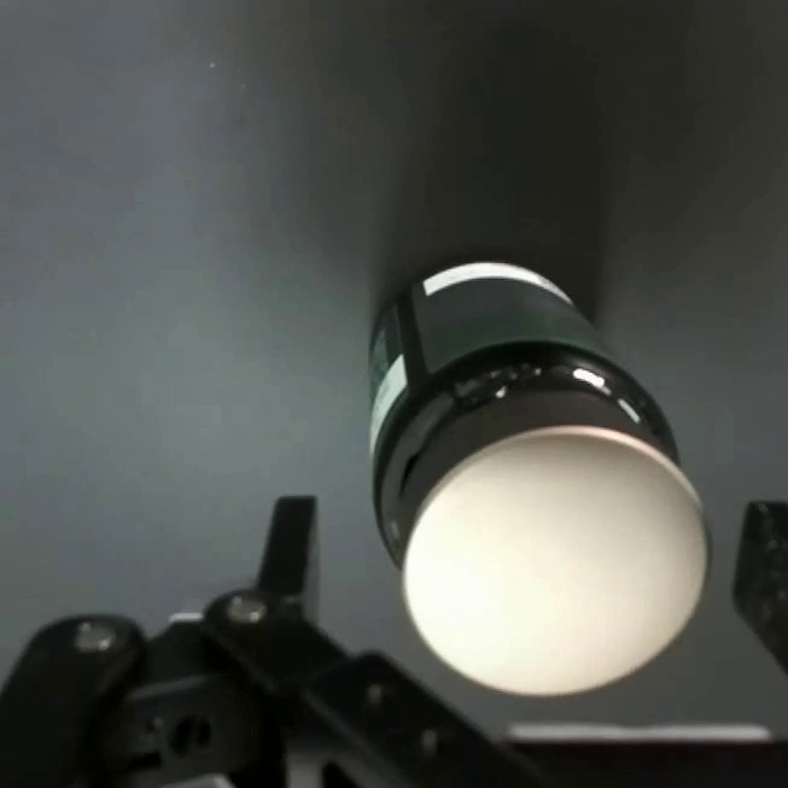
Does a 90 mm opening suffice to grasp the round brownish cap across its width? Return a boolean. True
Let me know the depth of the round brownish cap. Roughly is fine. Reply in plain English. I'd say 156 mm.
